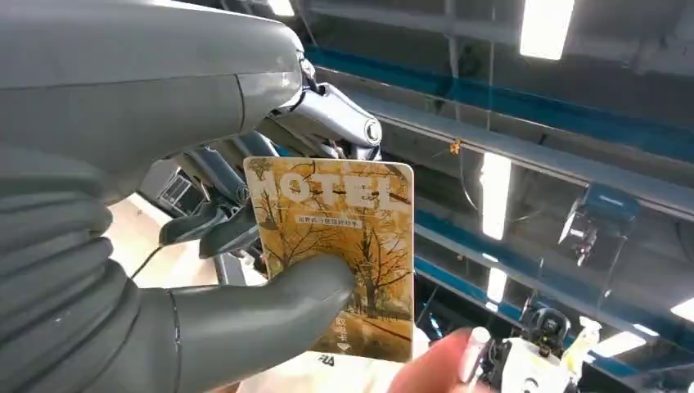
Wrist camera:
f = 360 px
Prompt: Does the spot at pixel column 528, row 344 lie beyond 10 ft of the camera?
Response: nope

